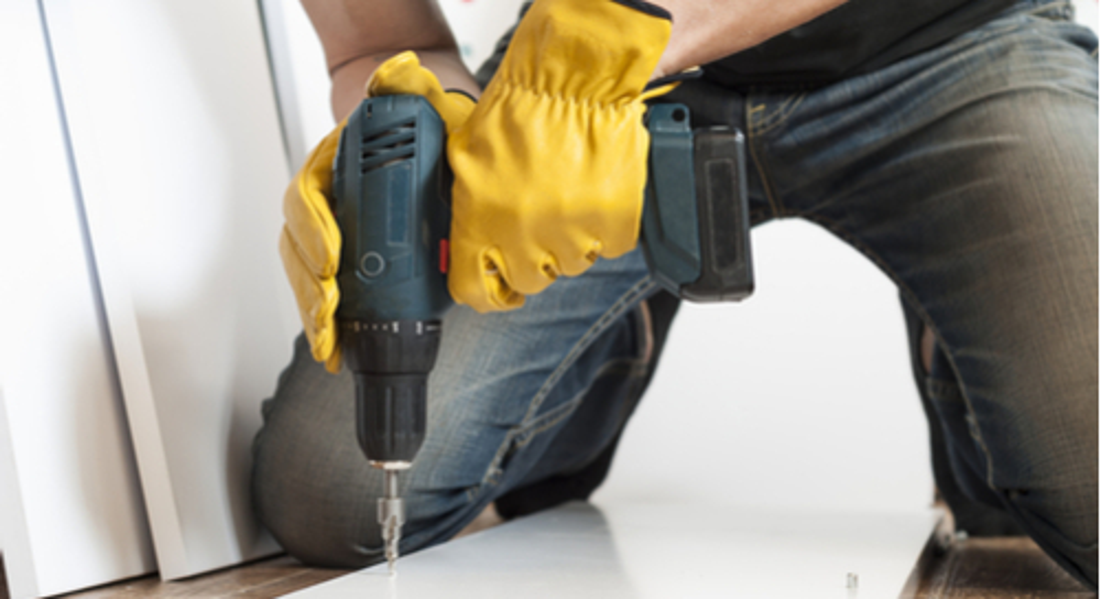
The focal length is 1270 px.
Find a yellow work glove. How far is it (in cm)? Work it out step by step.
Pixel: (318, 214)
Endpoints: (313, 357), (412, 53)
Size in the image = √((412 - 313)² + (357 - 53)²) = 320 px
Physical size ≈ 17.2 cm
Depth = focal length × physical size / size in the image = 1270 × 17.2 / 320 = 68.3 cm
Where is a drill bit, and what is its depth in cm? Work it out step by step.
Pixel: (390, 516)
Endpoints: (390, 470), (393, 573)
Size in the image = √((393 - 390)² + (573 - 470)²) = 103 px
Physical size ≈ 5.6 cm
Depth = focal length × physical size / size in the image = 1270 × 5.6 / 103 = 69.0 cm
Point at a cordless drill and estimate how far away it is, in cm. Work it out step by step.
Pixel: (417, 254)
Endpoints: (338, 311), (743, 166)
Size in the image = √((743 - 338)² + (311 - 166)²) = 430 px
Physical size ≈ 22.6 cm
Depth = focal length × physical size / size in the image = 1270 × 22.6 / 430 = 66.7 cm
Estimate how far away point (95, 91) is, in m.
0.772
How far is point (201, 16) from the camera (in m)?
0.885
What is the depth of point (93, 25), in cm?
78.3
